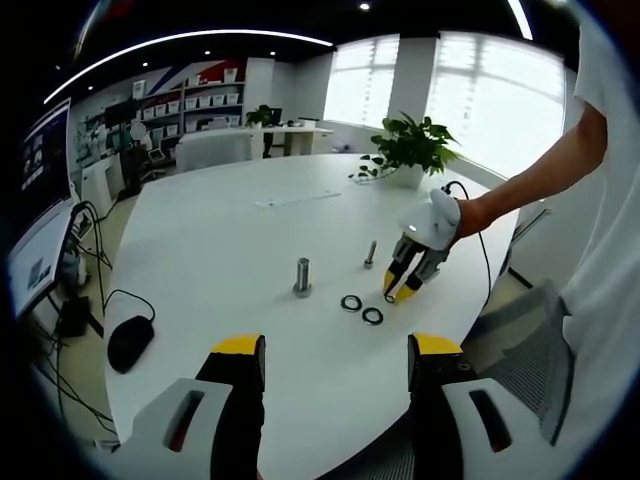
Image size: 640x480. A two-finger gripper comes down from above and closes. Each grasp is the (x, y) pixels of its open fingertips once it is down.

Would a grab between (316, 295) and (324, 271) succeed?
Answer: No

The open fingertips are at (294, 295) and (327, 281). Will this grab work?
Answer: No

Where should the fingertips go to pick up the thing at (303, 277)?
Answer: [[292, 274], [312, 278]]

